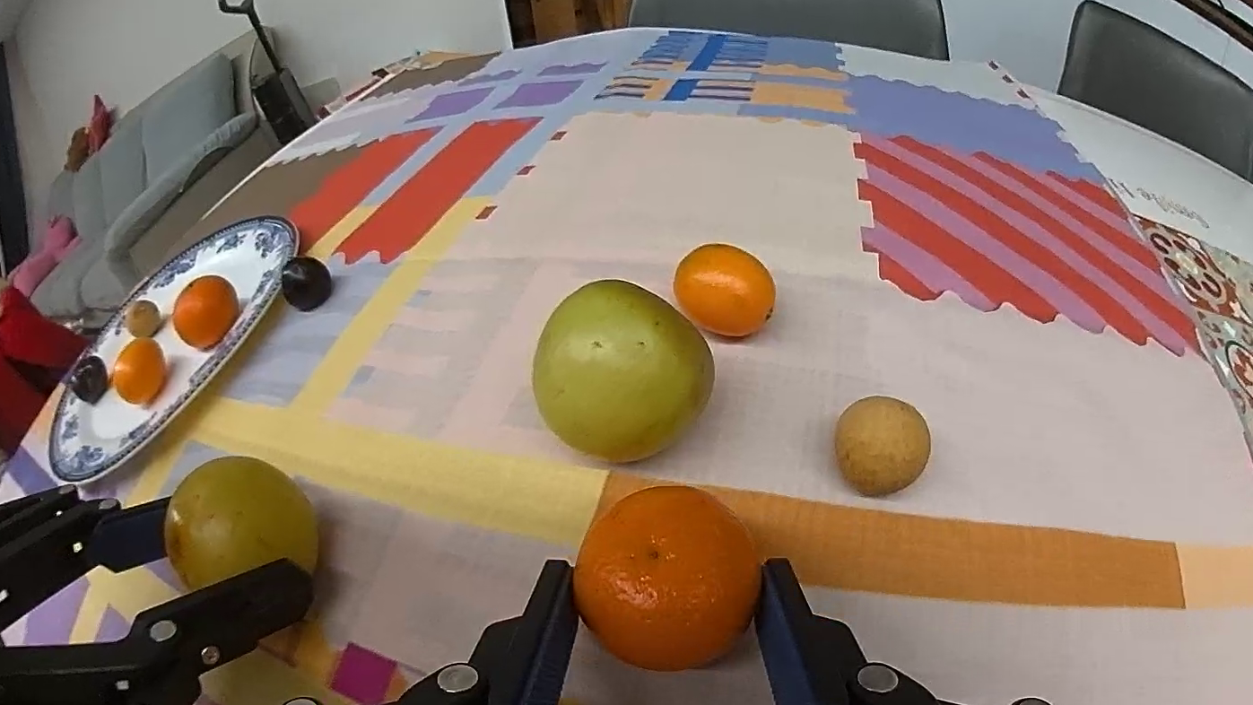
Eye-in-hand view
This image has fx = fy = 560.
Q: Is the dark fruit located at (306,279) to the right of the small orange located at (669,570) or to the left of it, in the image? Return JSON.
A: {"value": "left"}
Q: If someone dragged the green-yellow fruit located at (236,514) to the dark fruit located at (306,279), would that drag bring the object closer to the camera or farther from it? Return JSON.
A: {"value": "farther"}
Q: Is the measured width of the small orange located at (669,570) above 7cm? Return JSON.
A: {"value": false}
